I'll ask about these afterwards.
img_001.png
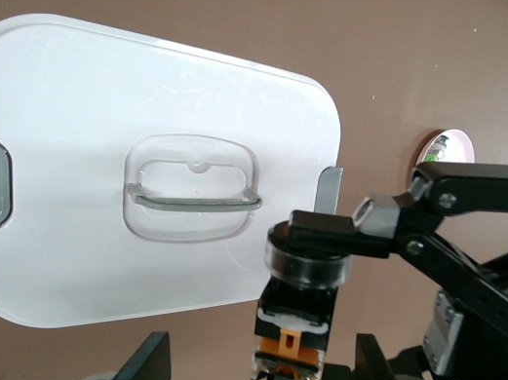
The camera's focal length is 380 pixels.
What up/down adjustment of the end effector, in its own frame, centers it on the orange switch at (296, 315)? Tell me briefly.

Offset is 2.7 centimetres up.

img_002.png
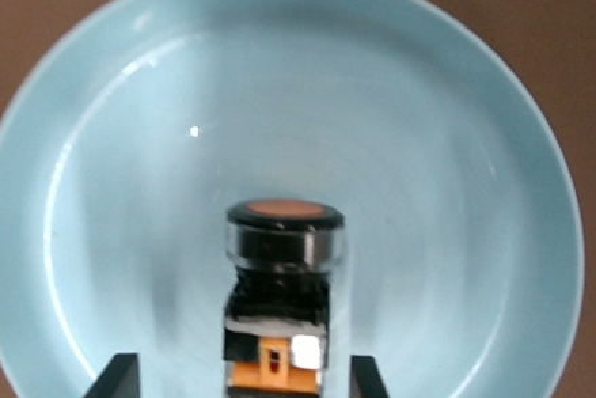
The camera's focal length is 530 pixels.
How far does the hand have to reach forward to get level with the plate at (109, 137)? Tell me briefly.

Close to 1.3 centimetres.

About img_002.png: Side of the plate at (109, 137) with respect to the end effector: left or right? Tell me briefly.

From what I can see, left.

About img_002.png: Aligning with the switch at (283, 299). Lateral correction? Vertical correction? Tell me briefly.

You'd go 1.2 centimetres to the right and 3.5 centimetres up.

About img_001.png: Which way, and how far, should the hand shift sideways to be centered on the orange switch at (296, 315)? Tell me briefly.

Approximately 1.5 centimetres to the right.

